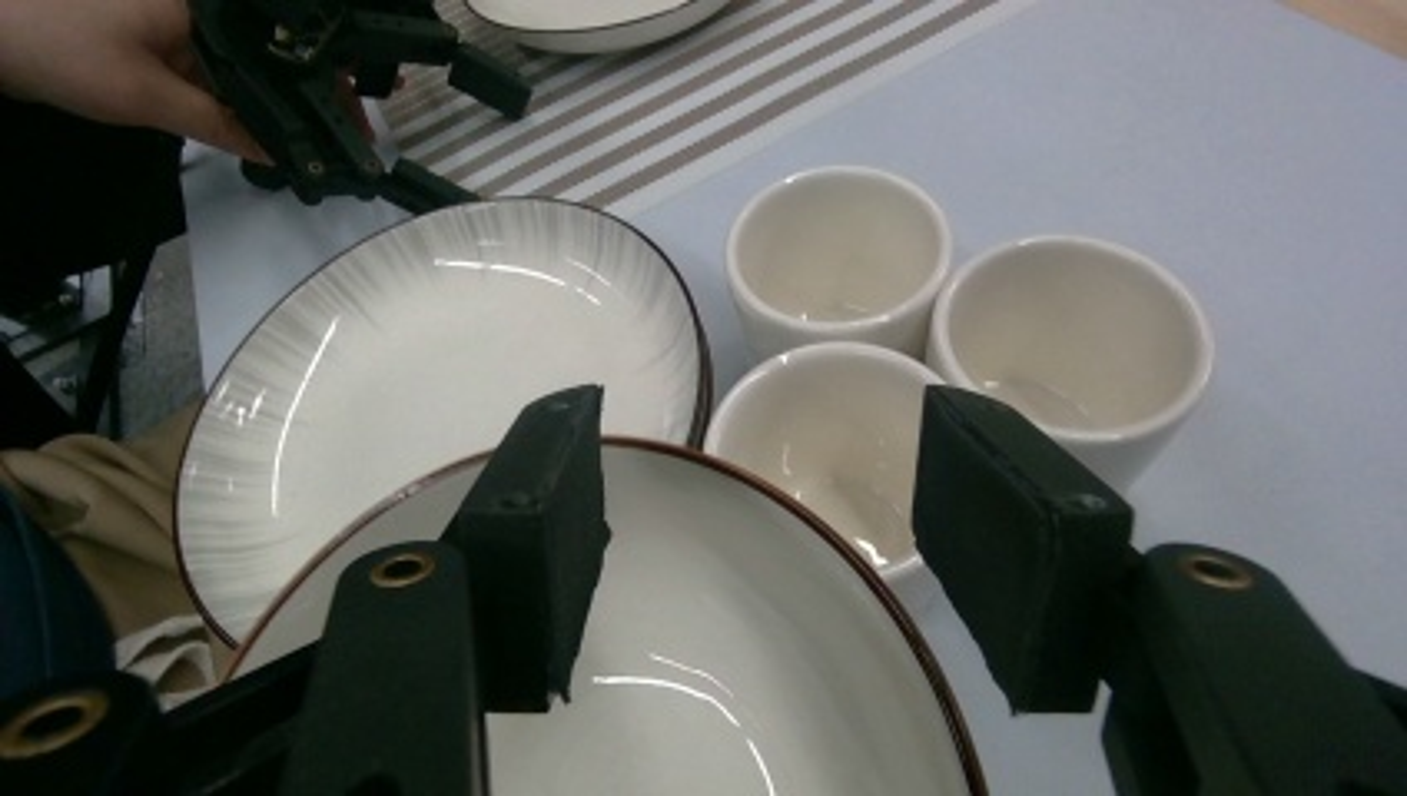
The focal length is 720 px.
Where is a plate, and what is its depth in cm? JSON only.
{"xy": [509, 300], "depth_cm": 28.6}
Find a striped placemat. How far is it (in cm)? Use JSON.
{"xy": [648, 114], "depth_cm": 35.8}
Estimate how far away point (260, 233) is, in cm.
36.5
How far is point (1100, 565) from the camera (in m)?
0.07
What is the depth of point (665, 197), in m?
0.32
